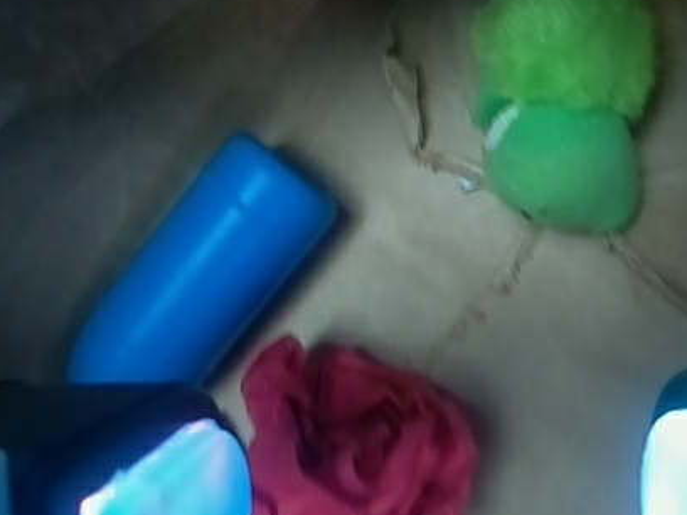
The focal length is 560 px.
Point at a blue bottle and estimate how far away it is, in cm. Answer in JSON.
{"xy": [248, 221], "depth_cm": 12.9}
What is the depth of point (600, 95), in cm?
12.1
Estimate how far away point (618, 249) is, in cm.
14.6
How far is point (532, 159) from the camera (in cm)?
12.3
